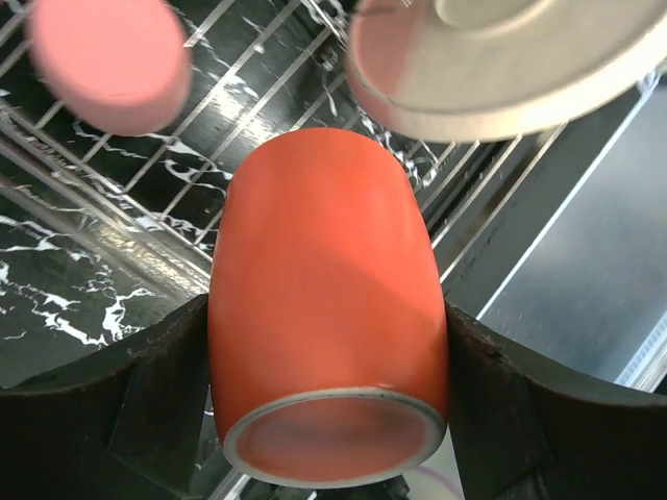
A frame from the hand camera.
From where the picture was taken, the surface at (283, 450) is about 4.4 inches away.
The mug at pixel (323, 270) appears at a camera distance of 4.2 inches.
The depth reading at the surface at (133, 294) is 12.5 inches.
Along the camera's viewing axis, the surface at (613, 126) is 19.3 inches out.
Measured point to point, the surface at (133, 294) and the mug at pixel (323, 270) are 10.4 inches apart.
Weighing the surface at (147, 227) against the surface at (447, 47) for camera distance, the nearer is the surface at (447, 47).
